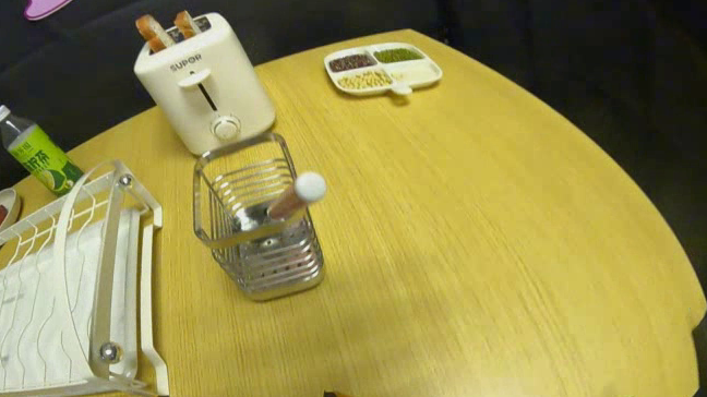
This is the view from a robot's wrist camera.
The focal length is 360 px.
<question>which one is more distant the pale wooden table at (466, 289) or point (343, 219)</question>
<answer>point (343, 219)</answer>
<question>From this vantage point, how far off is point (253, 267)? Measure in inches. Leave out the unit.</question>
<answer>8.7</answer>
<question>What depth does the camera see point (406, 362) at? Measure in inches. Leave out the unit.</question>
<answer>8.3</answer>
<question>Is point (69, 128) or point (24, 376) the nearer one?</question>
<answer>point (24, 376)</answer>
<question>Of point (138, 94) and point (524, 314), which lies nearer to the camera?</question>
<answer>point (524, 314)</answer>
